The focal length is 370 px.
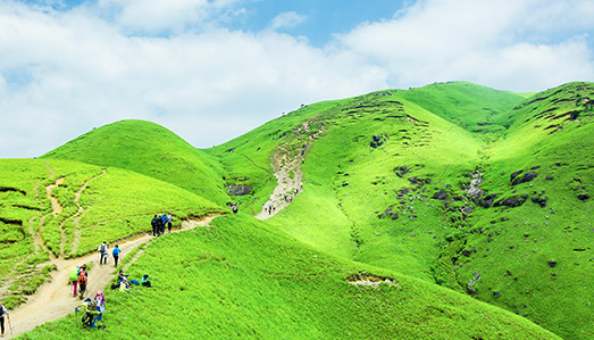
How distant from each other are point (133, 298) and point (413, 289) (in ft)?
129

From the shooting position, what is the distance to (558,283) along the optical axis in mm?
76882

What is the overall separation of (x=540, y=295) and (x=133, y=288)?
77184mm

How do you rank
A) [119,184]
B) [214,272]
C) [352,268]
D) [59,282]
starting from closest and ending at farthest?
[59,282] < [214,272] < [352,268] < [119,184]

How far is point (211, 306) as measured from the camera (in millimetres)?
37881

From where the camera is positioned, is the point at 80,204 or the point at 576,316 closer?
the point at 80,204

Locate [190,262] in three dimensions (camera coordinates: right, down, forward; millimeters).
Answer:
(-13442, 11602, 45364)

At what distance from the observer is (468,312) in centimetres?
5233

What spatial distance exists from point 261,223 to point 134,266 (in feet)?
102

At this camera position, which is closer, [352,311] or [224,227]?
[352,311]

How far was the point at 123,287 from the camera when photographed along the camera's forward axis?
32976 millimetres

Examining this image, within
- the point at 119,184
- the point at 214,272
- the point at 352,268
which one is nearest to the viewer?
the point at 214,272

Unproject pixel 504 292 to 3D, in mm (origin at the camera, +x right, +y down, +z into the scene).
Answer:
(42844, 25692, 79434)

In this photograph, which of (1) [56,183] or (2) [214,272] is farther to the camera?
(1) [56,183]

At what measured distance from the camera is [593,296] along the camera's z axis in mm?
72493

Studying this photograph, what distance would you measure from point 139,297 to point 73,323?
6484 mm

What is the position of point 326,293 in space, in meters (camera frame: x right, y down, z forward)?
(4.00, 17.37, 51.60)

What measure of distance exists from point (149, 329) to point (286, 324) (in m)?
18.1

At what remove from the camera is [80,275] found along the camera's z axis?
32896mm

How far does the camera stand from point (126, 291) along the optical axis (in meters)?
33.0

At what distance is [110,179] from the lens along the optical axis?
72701mm

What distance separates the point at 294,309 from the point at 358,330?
8.46m

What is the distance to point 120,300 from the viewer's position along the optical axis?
31467 mm
